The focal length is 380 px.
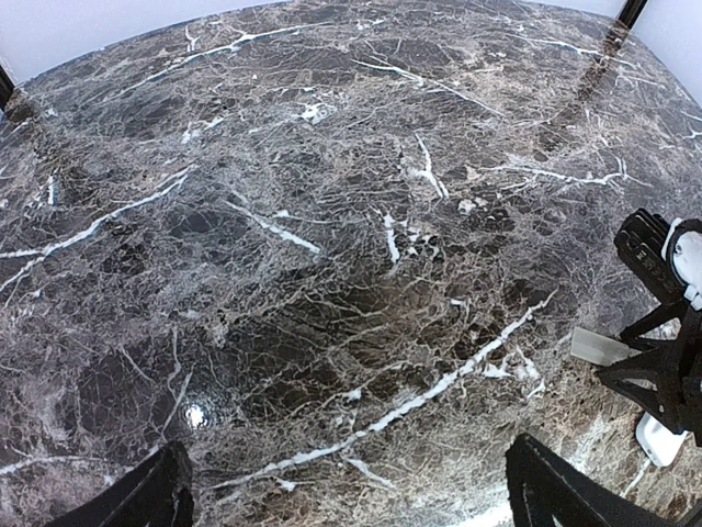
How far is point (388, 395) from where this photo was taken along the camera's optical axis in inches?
8.91

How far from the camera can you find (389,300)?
0.25 meters

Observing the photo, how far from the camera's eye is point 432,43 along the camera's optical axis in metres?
0.39

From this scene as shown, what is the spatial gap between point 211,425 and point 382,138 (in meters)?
0.26

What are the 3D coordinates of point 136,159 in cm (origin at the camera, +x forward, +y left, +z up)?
(29.8, 18.6, 9.6)

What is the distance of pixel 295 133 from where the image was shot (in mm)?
312

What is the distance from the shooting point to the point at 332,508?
0.20 meters

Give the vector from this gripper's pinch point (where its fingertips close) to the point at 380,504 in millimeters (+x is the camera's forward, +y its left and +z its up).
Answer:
(105, -21, -92)

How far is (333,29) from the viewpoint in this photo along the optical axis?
38.9 cm

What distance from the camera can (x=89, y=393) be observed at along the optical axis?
214 mm

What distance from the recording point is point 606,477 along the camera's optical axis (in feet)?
0.66

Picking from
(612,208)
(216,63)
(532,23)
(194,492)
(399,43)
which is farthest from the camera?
(532,23)

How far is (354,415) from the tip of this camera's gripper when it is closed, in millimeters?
134

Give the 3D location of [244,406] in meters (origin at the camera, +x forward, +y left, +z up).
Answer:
(0.220, 0.061, -0.089)

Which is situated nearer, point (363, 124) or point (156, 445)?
point (156, 445)

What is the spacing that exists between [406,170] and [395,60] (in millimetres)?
158

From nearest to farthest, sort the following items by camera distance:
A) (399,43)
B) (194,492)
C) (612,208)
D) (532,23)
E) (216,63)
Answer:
(194,492)
(612,208)
(216,63)
(399,43)
(532,23)

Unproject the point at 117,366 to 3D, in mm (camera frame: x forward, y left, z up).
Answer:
(224, 156, -70)

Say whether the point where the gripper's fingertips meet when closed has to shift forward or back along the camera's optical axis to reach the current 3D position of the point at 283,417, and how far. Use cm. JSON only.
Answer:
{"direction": "forward", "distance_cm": 12.6}

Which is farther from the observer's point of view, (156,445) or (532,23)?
(532,23)

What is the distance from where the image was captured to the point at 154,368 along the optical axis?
0.23 meters

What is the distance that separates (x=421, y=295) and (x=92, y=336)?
0.24m

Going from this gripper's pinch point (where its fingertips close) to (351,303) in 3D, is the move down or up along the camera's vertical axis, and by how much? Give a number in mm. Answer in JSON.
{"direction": "up", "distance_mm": 28}

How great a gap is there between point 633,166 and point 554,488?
41.8 centimetres

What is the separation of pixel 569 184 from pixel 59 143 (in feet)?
1.70

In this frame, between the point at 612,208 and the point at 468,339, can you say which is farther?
the point at 612,208

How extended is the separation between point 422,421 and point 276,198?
0.19 m
